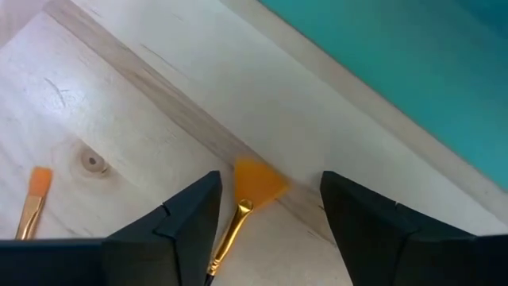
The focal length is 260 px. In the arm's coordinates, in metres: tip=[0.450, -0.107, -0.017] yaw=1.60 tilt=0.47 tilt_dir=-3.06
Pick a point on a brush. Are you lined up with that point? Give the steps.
Brush: pixel (262, 185)
Spot straight below the gripper: (277, 184)
Error right in the picture ≈ -0.006 m
Error up in the picture ≈ -0.001 m
Picture right, in the arm's axes = (cos(yaw), sin(yaw)) = (cos(1.60), sin(1.60)) = (-0.029, 1.000)
Picture up, in the arm's axes = (-sin(yaw), cos(yaw)) = (-1.000, -0.029)
Move = error right · picture right + error up · picture up = -0.006 · (-0.029, 1.000) + (-0.001) · (-1.000, -0.029) = (0.001, -0.006) m
Goal = tip + move = (0.450, -0.107) + (0.001, -0.006) = (0.451, -0.113) m
Length of the move = √(0.001² + (-0.006)²) = 0.006 m
Lined up (within 0.02 m)? 0.006 < 0.02, so yes
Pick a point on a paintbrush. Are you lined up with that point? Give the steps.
Paintbrush: pixel (41, 177)
Spot straight below the gripper: (277, 184)
Error right in the picture ≈ -0.094 m
Error up in the picture ≈ 0.003 m
Picture right, in the arm's axes = (cos(yaw), sin(yaw)) = (cos(1.60), sin(1.60)) = (-0.029, 1.000)
Picture up, in the arm's axes = (-sin(yaw), cos(yaw)) = (-1.000, -0.029)
Move = error right · picture right + error up · picture up = -0.094 · (-0.029, 1.000) + 0.003 · (-1.000, -0.029) = (0.000, -0.094) m
Goal = tip + move = (0.450, -0.107) + (0.000, -0.094) = (0.450, -0.201) m
Length of the move = √(0.000² + (-0.094)²) = 0.094 m
Lined up (within 0.02 m)? 0.094 ≥ 0.02, so no
